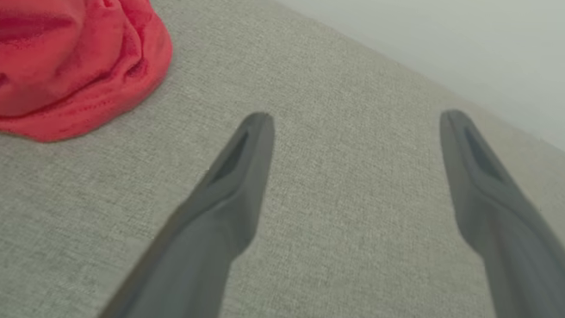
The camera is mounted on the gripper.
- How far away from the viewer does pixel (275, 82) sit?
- 329 mm.
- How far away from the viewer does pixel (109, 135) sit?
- 250 mm.
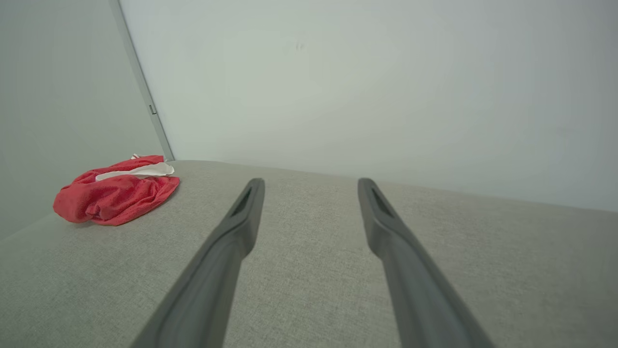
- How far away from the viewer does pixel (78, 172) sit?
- 732 mm.
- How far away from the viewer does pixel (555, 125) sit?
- 438 mm.
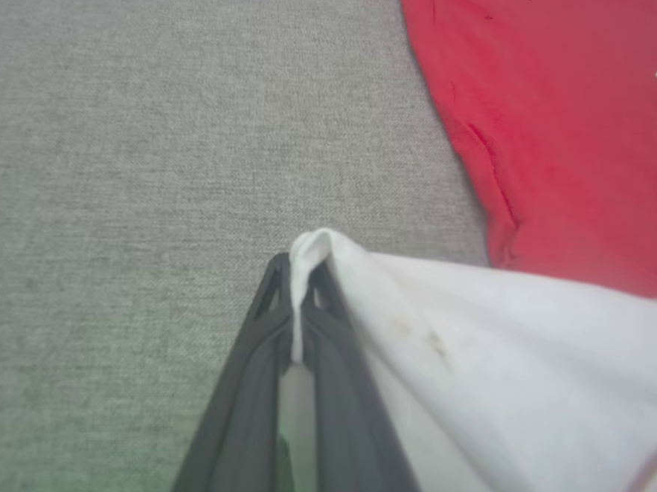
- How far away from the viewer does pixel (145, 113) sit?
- 131 mm.
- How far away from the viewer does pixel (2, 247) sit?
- 100 mm.
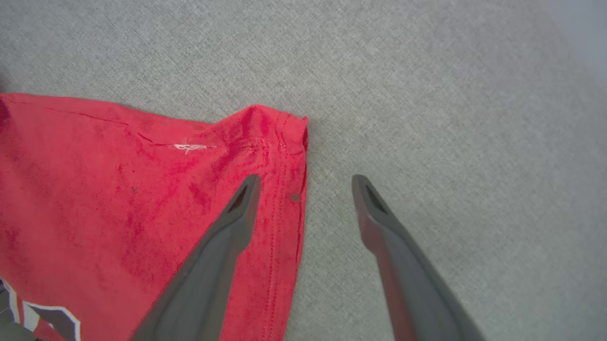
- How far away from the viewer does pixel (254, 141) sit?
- 151 mm.
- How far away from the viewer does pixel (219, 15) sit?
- 149 mm.
